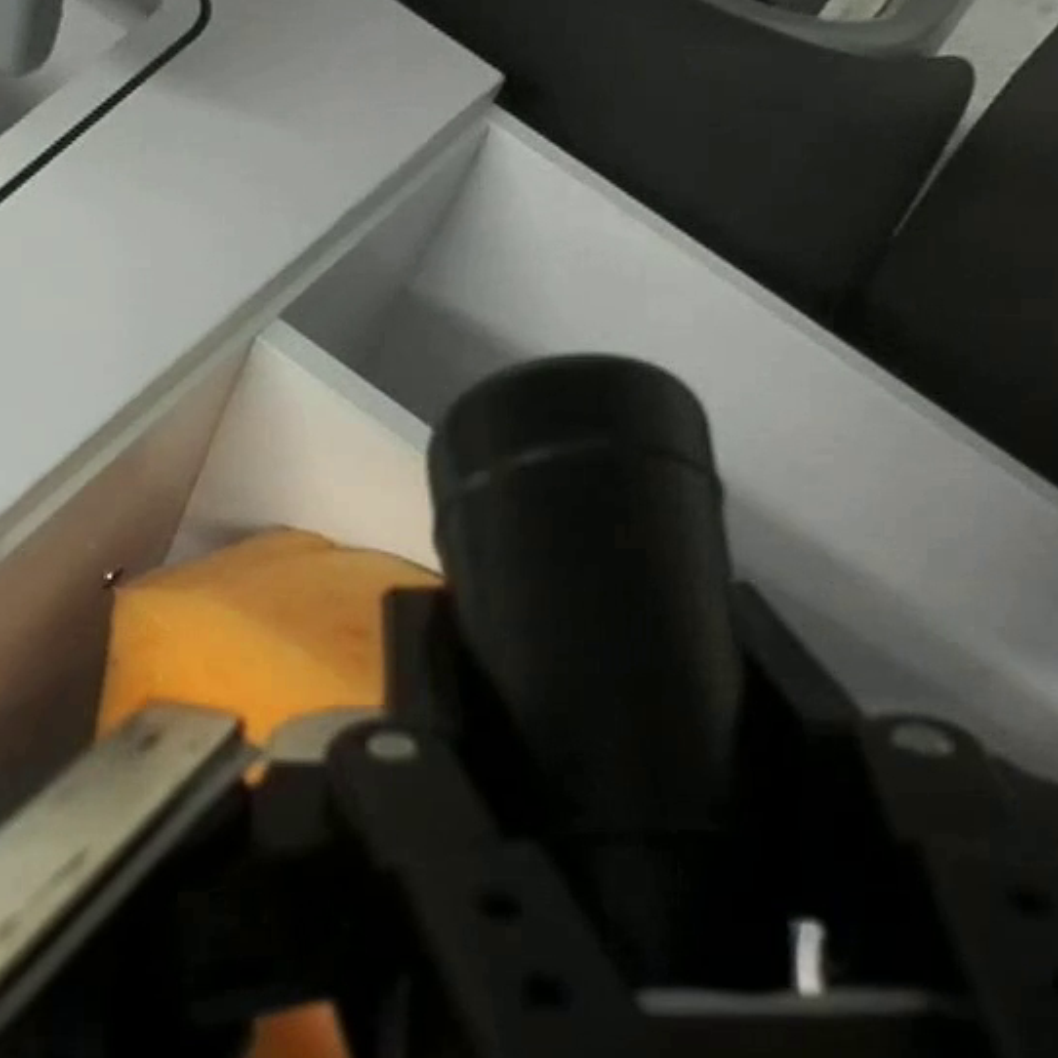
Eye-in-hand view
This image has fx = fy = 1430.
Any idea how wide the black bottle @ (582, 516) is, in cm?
2.8 centimeters
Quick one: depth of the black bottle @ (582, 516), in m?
0.145 meters
